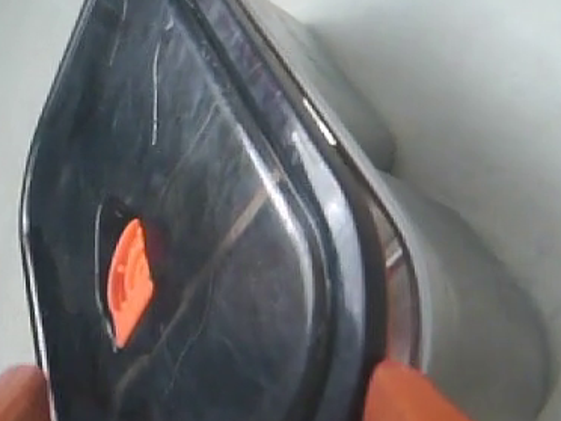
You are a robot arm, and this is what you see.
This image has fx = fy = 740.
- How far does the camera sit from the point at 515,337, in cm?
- 18.6 cm
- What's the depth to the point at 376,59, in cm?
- 26.9 cm
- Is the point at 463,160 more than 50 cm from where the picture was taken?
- nope
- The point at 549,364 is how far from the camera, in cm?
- 19.2 cm
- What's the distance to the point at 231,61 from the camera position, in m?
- 0.198 m
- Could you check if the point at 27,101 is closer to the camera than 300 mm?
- nope
